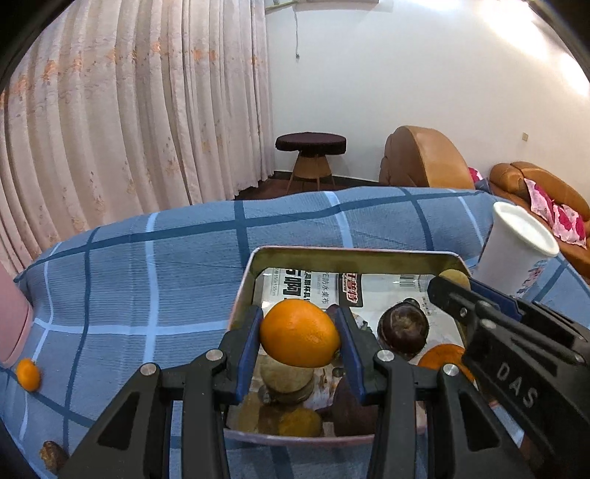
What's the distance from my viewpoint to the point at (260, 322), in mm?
105 mm
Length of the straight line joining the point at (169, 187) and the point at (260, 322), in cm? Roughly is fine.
131 cm
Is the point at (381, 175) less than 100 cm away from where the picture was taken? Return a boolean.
False
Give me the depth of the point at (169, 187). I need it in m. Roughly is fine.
1.12 m
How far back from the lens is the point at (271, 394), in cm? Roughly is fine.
12 cm
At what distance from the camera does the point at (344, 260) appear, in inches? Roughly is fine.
8 in
